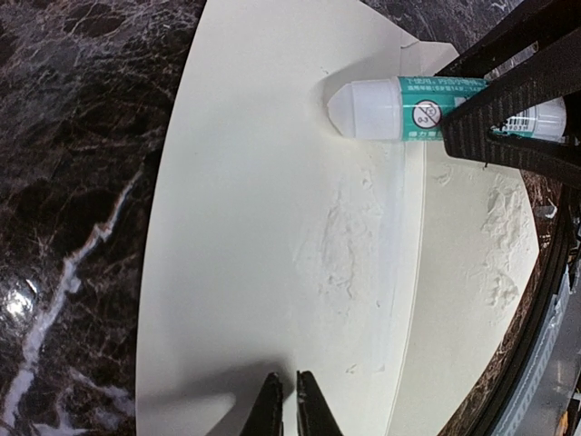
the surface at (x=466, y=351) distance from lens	14.4 centimeters
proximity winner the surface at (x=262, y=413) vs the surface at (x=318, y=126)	the surface at (x=262, y=413)
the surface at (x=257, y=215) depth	9.5 centimeters
